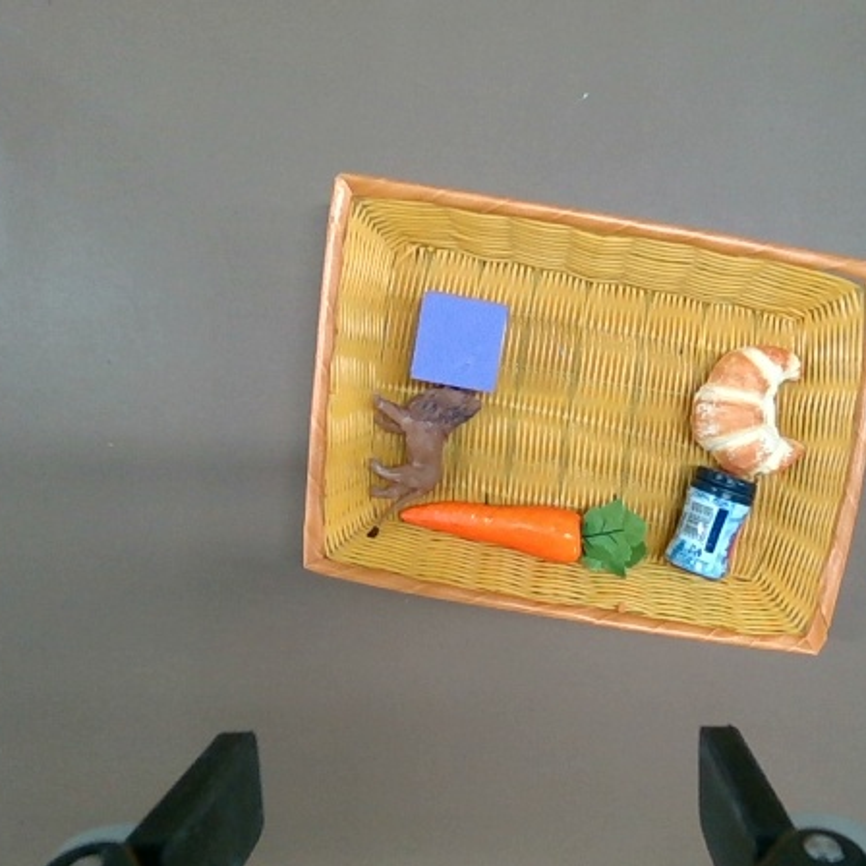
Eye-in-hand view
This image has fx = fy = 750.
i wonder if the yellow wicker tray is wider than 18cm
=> Yes.
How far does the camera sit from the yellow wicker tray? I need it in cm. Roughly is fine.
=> 58
